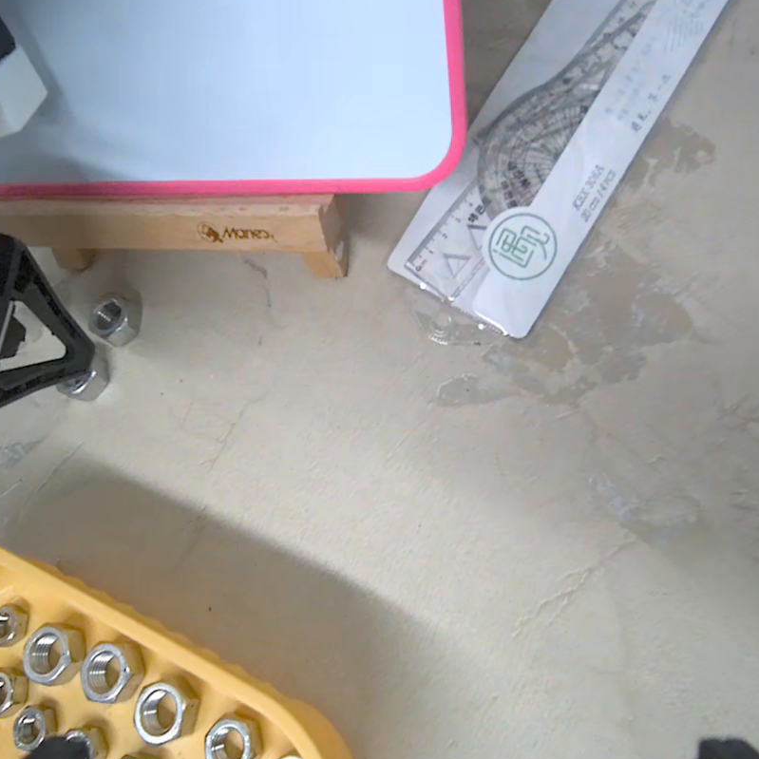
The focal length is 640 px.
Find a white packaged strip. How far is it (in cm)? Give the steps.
Pixel: (501, 225)
Edges: (500, 80), (631, 159)
Size in pixels = sqrt((631 - 500)**2 + (159 - 80)**2) = 153 px
Physical size ~ 7.9 cm
Depth = focal length * physical size / size in pixels = 640 * 7.9 / 153 = 33.0 cm
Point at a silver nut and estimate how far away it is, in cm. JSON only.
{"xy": [235, 732], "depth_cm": 28.2}
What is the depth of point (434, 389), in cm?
30.6
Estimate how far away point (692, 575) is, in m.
0.26
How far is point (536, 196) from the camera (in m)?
0.31
